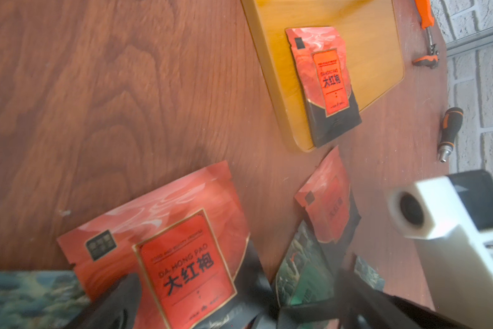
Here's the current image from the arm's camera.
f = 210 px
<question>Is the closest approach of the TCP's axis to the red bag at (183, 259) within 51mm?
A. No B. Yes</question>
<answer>B</answer>
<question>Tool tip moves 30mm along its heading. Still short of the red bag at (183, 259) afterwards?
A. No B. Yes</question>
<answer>A</answer>
